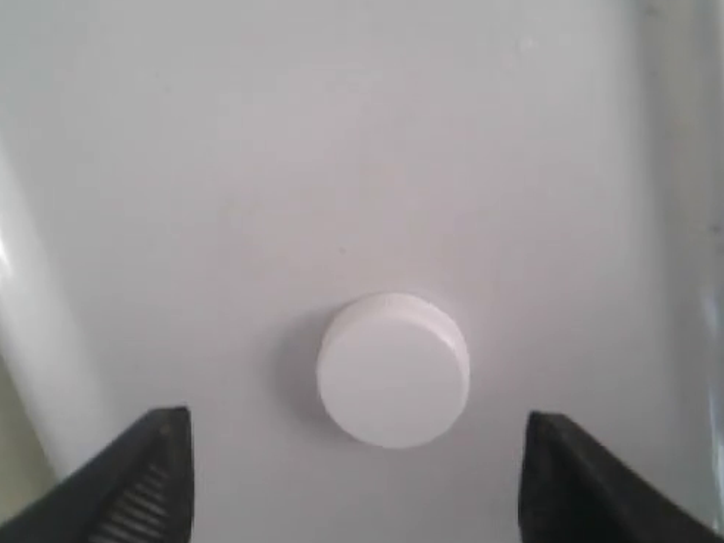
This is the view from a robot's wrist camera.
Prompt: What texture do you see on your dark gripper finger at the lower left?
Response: It has a row of parallel ridges.

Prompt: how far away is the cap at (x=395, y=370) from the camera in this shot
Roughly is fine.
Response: 18 centimetres

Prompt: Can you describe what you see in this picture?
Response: A round white cap-like object sits on the floor of a white tray or container, with the dark tips of my gripper showing at the bottom of the view.

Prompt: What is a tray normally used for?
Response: Holding or carrying things

